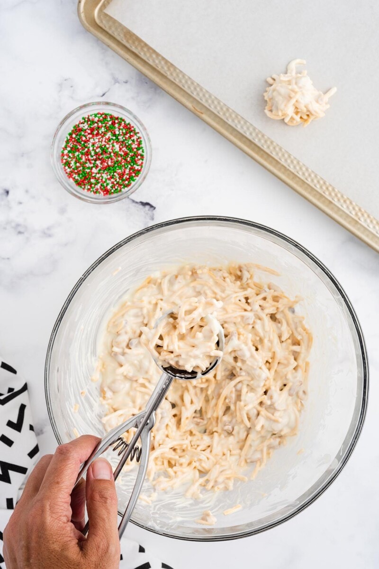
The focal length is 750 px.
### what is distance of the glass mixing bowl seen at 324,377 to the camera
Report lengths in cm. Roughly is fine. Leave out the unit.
59

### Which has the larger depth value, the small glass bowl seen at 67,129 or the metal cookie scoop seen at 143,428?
small glass bowl

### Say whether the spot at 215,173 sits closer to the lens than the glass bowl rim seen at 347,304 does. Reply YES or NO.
NO

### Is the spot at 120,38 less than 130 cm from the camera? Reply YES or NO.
YES

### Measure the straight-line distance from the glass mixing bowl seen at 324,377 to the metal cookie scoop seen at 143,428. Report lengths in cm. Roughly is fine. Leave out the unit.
15

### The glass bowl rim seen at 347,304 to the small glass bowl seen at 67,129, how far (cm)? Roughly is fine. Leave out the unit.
28

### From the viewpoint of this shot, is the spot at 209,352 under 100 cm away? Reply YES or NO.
YES

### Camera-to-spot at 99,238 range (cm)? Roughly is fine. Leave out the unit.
63

